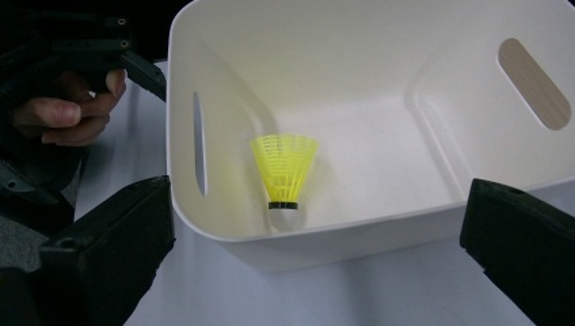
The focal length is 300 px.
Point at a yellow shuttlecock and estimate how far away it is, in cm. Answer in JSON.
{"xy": [284, 151], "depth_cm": 25.5}
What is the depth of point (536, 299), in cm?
6.7
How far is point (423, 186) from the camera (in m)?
0.289
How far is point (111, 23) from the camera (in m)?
0.209
